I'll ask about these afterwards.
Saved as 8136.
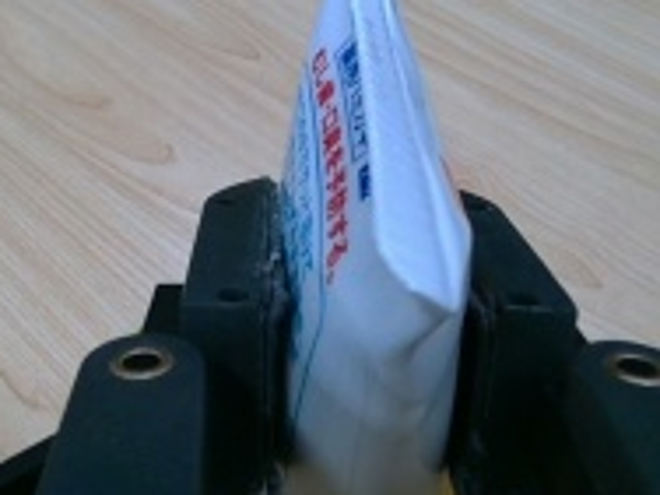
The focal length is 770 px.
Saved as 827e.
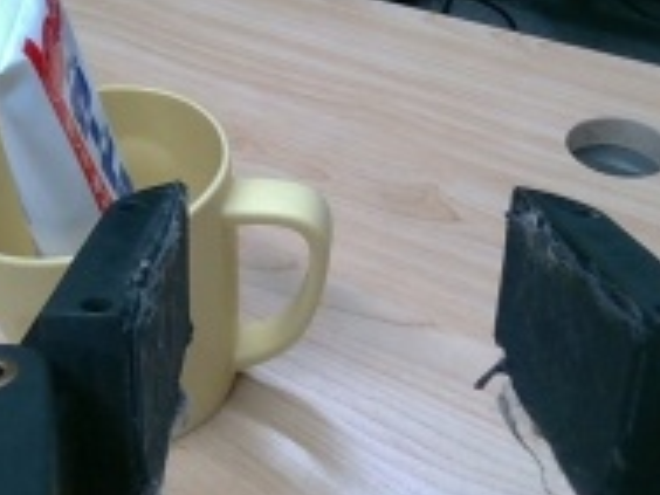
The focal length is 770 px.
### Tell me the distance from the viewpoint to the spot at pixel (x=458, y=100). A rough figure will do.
17 inches

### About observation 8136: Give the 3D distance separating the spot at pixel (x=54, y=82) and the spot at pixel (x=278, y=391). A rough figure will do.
10 inches

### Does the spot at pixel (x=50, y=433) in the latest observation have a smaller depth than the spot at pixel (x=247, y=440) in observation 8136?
yes

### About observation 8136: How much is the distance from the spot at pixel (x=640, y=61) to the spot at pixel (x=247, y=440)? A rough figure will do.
11 inches

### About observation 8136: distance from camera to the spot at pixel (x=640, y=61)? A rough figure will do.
13 inches

